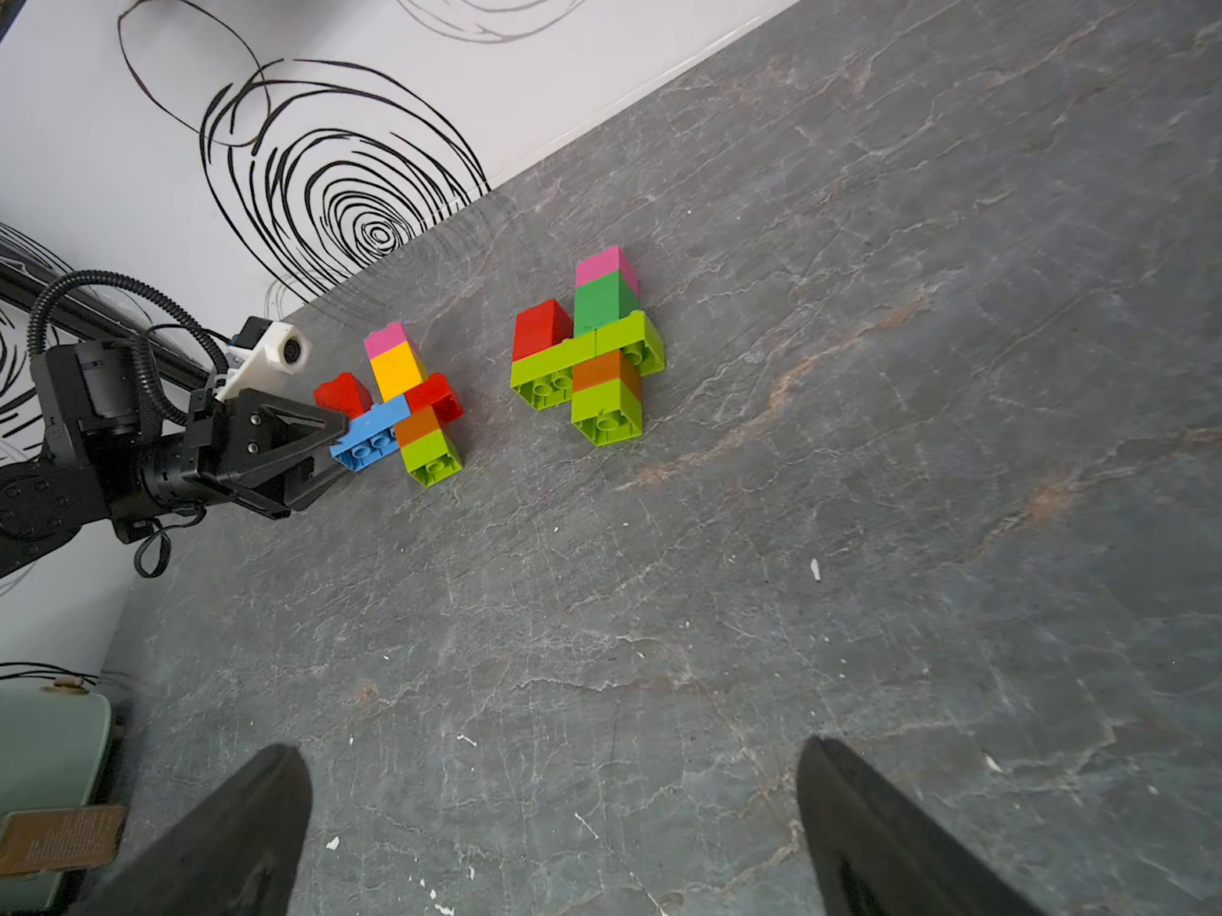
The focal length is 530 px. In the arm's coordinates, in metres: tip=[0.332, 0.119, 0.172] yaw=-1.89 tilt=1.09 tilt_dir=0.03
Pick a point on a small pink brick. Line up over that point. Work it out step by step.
Small pink brick: at (606, 262)
Spot straight below the gripper: (777, 785)
Offset right in the picture ≈ -0.042 m
Offset up in the picture ≈ 0.271 m
Picture right, in the arm's axes = (cos(yaw), sin(yaw)) = (cos(-1.89), sin(-1.89)) = (-0.314, -0.949)
Picture up, in the arm's axes = (-sin(yaw), cos(yaw)) = (0.949, -0.314)
Move = offset right * picture right + offset up * picture up = -0.042 * (-0.314, -0.949) + 0.271 * (0.949, -0.314) = (0.270, -0.045) m
New position = tip + move = (0.332, 0.119) + (0.270, -0.045) = (0.602, 0.074) m
Length of the move = sqrt(0.270^2 + (-0.045)^2) = 0.274 m
Lined up before moving (within 0.02 m)? 0.274 >= 0.02, so no
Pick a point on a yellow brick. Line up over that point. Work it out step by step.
Yellow brick: at (397, 363)
Spot straight below the gripper: (777, 785)
Offset right in the picture ≈ -0.223 m
Offset up in the picture ≈ 0.271 m
Picture right, in the arm's axes = (cos(yaw), sin(yaw)) = (cos(-1.89), sin(-1.89)) = (-0.314, -0.949)
Picture up, in the arm's axes = (-sin(yaw), cos(yaw)) = (0.949, -0.314)
Move = offset right * picture right + offset up * picture up = -0.223 * (-0.314, -0.949) + 0.271 * (0.949, -0.314) = (0.327, 0.127) m
New position = tip + move = (0.332, 0.119) + (0.327, 0.127) = (0.659, 0.246) m
Length of the move = sqrt(0.327^2 + 0.127^2) = 0.351 m
Lined up before moving (within 0.02 m)? 0.351 >= 0.02, so no
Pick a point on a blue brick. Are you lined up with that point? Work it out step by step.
Blue brick: at (371, 442)
Spot straight below the gripper: (777, 785)
Offset right in the picture ≈ -0.249 m
Offset up in the picture ≈ 0.215 m
Picture right, in the arm's axes = (cos(yaw), sin(yaw)) = (cos(-1.89), sin(-1.89)) = (-0.314, -0.949)
Picture up, in the arm's axes = (-sin(yaw), cos(yaw)) = (0.949, -0.314)
Move = offset right * picture right + offset up * picture up = -0.249 * (-0.314, -0.949) + 0.215 * (0.949, -0.314) = (0.282, 0.169) m
New position = tip + move = (0.332, 0.119) + (0.282, 0.169) = (0.614, 0.288) m
Length of the move = sqrt(0.282^2 + 0.169^2) = 0.329 m
Lined up (within 0.02 m)? 0.329 >= 0.02, so no
